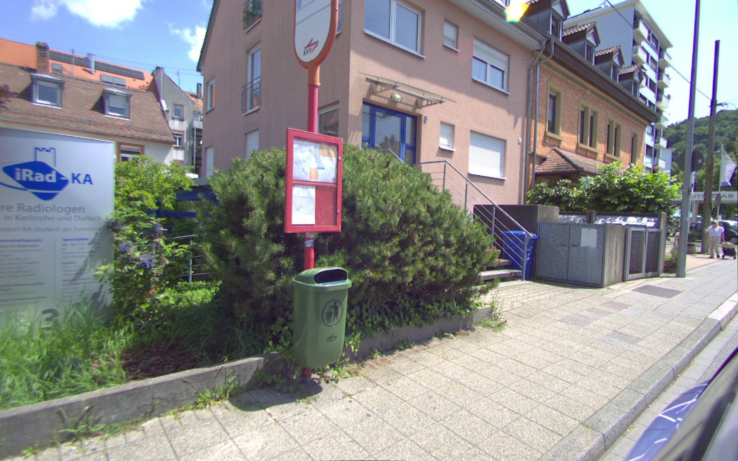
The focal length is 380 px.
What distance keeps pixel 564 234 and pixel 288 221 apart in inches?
290

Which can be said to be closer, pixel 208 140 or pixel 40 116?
pixel 208 140

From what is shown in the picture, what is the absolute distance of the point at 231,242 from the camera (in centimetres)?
299

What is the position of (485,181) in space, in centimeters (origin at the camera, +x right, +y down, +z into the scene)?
(389, -138, 1222)

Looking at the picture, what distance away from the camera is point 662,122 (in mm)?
49816

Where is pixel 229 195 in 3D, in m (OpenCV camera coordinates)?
(-1.12, -0.24, 3.16)

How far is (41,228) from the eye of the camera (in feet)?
11.4

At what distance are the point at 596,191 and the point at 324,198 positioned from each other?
11.6 metres

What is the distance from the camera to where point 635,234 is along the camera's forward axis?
34.3ft

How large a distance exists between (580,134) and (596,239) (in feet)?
39.6

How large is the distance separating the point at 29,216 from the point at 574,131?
710 inches

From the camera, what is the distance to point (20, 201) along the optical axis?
335cm

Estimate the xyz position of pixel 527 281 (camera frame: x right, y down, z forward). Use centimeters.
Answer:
(330, 108, 768)

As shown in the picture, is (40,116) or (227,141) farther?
(40,116)

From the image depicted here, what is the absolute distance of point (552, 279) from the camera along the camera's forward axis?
8.43m

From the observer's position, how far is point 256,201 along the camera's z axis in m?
3.13

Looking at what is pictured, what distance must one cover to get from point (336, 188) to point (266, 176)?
60 centimetres

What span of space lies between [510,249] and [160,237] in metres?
7.09

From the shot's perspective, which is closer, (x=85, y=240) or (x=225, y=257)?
(x=225, y=257)

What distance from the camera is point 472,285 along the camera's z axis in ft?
22.3

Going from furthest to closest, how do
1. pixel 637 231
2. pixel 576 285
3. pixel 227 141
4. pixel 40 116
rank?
pixel 40 116, pixel 227 141, pixel 637 231, pixel 576 285

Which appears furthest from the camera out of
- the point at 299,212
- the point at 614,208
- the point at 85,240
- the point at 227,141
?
the point at 227,141

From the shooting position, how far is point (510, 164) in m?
13.1
